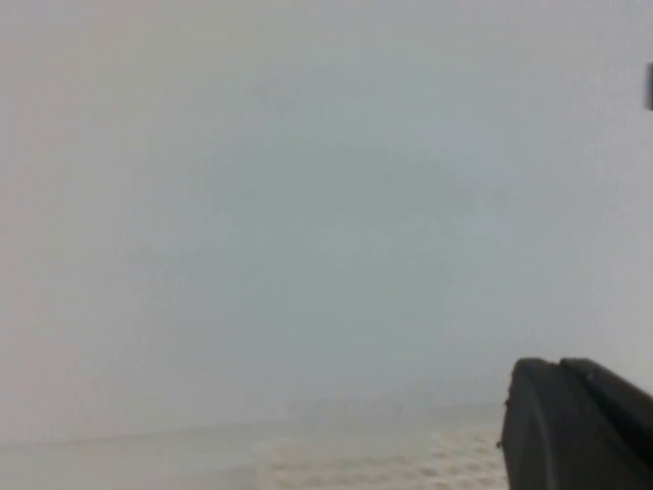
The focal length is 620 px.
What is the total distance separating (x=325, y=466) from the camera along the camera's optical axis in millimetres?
594

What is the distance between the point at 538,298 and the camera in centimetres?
66.2

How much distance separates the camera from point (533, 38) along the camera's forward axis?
0.579 metres

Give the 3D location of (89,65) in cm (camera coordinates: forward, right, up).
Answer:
(48.2, -17.8, 14.5)

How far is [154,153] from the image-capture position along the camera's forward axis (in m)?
0.512

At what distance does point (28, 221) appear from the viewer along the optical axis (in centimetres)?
50.5

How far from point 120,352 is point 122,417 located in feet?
0.217

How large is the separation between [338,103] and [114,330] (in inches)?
11.02

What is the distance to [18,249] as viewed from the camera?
1.671ft

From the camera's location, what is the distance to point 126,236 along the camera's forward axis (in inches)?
20.68

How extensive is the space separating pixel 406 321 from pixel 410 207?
0.118 metres

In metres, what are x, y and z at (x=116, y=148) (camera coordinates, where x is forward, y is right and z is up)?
(0.505, -0.165, 0.085)

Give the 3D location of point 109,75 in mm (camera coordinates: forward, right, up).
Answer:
(488, -165, 140)

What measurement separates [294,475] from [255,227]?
234mm

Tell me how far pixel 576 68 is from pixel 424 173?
0.178 m

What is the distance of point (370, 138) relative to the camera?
0.568m

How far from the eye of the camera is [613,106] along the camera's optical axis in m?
0.619

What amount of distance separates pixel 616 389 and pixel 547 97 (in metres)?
0.561
